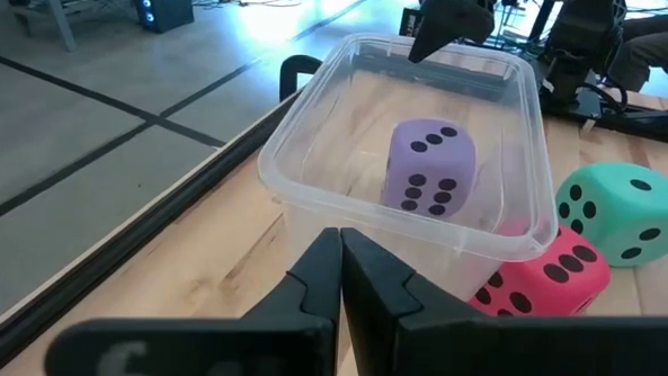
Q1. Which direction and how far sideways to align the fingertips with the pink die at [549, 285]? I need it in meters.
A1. 0.16 to the right

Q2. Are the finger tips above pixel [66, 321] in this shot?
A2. yes

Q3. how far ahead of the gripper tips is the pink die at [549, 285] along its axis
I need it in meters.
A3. 0.13

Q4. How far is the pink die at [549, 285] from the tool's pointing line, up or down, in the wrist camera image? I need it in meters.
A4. 0.11 down

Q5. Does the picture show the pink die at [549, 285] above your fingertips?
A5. no

